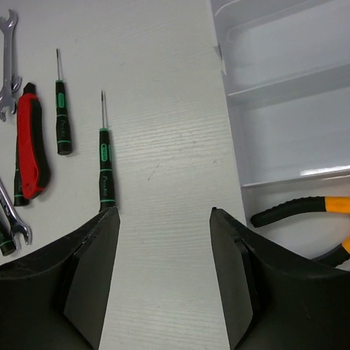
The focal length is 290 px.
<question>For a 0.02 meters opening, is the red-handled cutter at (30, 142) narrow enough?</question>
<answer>no</answer>
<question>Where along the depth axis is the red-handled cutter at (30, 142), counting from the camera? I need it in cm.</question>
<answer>around 36.3 centimeters</answer>
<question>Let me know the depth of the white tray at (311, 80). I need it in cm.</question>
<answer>around 23.8 centimeters</answer>
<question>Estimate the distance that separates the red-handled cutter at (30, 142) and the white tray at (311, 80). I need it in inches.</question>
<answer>around 12.6 inches</answer>
